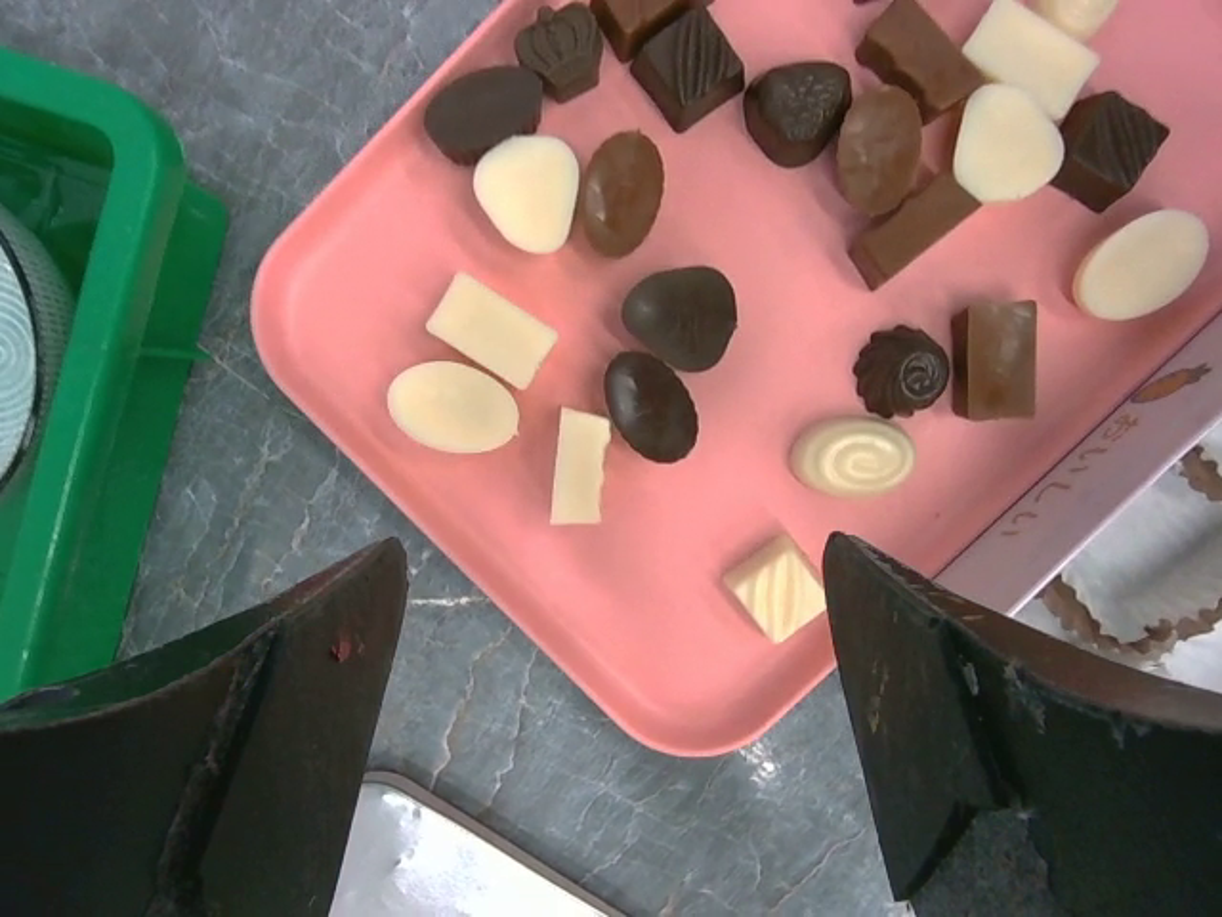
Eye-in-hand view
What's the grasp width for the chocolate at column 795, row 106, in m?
Around 0.030 m across.
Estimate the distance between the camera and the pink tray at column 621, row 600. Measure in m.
It's 0.251 m away.
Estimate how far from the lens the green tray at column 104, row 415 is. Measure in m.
I'd estimate 0.193 m.
